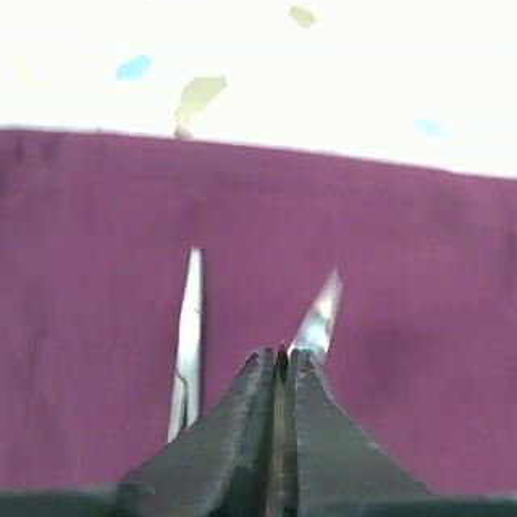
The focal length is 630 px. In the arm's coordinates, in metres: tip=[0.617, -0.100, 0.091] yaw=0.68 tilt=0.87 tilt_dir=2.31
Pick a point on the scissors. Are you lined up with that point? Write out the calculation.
Scissors: at (319, 322)
Spot straight below the gripper: (308, 331)
Gap right in the picture ≈ 0.004 m
Gap up in the picture ≈ 0.003 m
Picture right, in the arm's axes = (cos(yaw), sin(yaw)) = (cos(0.68), sin(0.68)) = (0.778, 0.629)
Picture up, in the arm's axes = (-sin(yaw), cos(yaw)) = (-0.629, 0.778)
Move = gap right × picture right + gap up × picture up = 0.004 × (0.778, 0.629) + 0.003 × (-0.629, 0.778) = (0.001, 0.005) m
Target = tip + move = (0.617, -0.100) + (0.001, 0.005) = (0.618, -0.095) m
Length of the move = √(0.001² + 0.005²) = 0.005 m
Lined up (within 0.02 m)? 0.005 < 0.02, so yes
